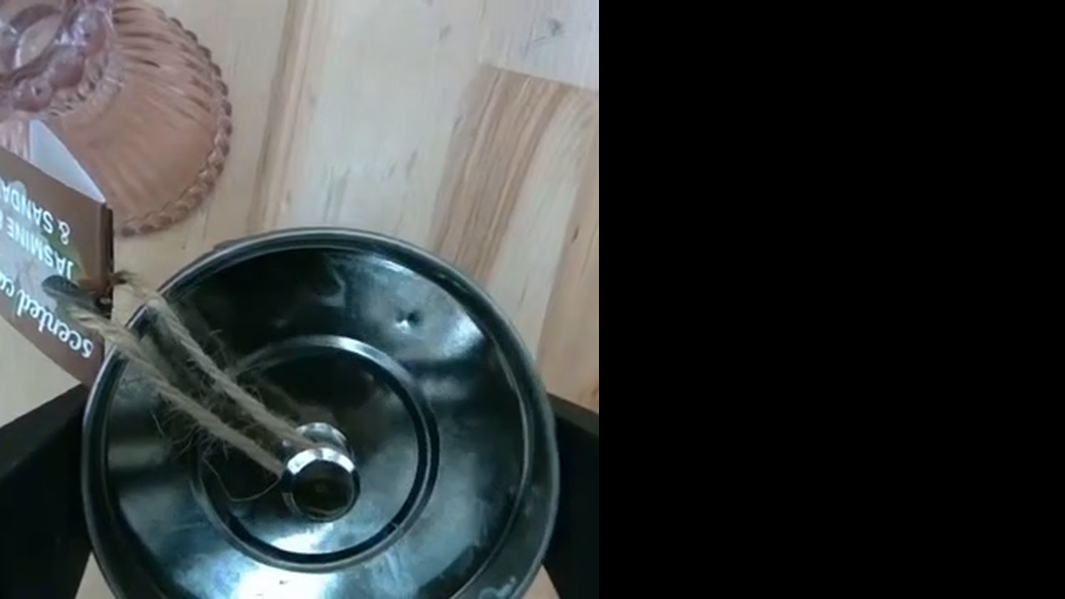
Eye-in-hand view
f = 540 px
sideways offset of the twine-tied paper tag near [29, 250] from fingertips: 5.2 centimetres left
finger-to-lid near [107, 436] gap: 4.3 centimetres
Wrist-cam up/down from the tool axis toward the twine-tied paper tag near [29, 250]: up
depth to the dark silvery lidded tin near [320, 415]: 8.6 centimetres
